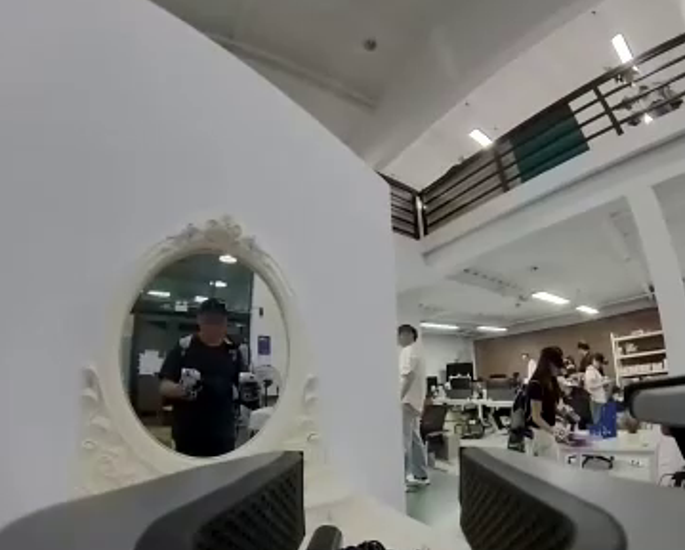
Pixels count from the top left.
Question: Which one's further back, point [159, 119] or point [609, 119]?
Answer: point [609, 119]

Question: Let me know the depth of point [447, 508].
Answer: 2.01 m

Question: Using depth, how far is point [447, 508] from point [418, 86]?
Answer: 5.85 m

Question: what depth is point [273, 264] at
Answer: 0.90 m

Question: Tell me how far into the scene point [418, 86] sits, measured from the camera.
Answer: 4.37 m

